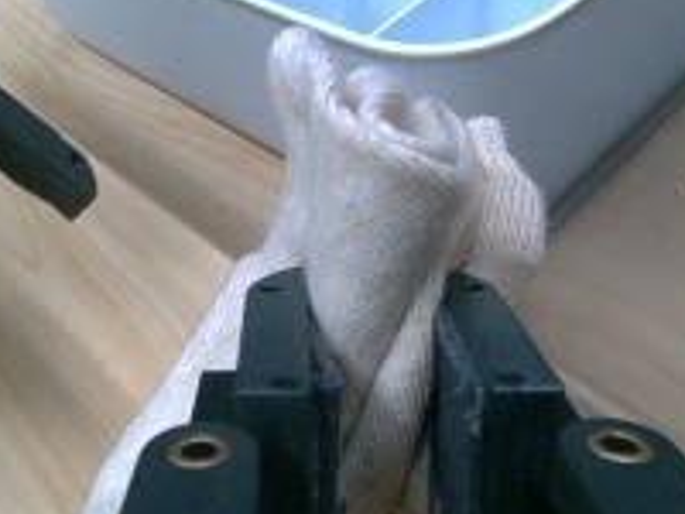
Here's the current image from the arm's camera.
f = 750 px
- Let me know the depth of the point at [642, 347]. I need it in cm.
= 20.7
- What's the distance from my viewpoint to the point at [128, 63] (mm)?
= 345
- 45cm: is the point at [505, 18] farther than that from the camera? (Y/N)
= N.
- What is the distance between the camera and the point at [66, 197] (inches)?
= 8.3
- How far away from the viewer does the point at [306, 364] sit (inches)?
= 3.0
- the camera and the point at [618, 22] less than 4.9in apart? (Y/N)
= N.
